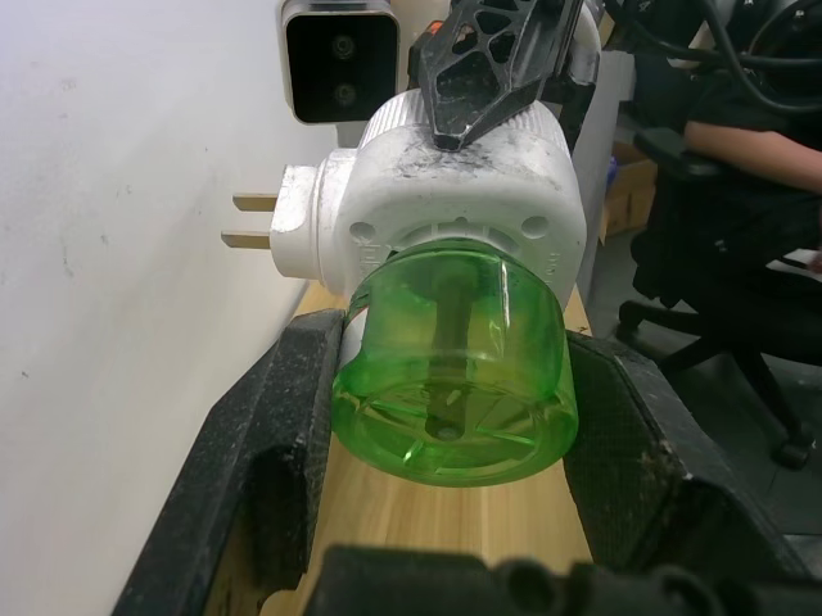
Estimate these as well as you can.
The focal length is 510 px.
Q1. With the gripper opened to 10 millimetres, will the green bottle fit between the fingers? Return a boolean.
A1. false

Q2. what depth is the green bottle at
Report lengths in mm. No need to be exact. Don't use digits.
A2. seventy-two millimetres

